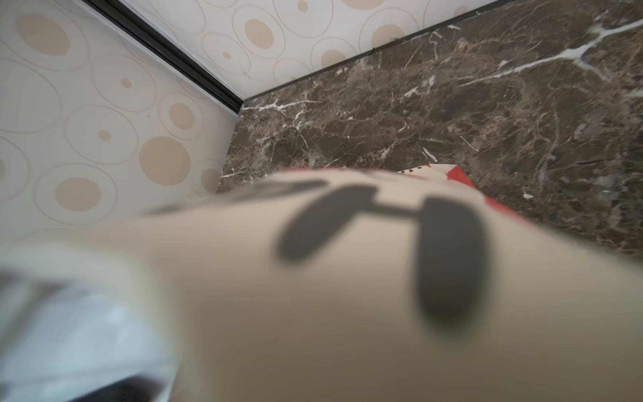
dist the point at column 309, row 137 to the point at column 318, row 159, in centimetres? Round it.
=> ~5 cm.
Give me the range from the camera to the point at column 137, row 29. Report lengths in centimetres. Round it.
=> ~46 cm.
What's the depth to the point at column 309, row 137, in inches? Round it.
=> ~16 in.
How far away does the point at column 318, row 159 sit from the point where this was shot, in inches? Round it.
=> ~15 in.
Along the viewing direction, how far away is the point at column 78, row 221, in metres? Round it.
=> ~0.41 m.
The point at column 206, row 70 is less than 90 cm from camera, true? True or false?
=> True.
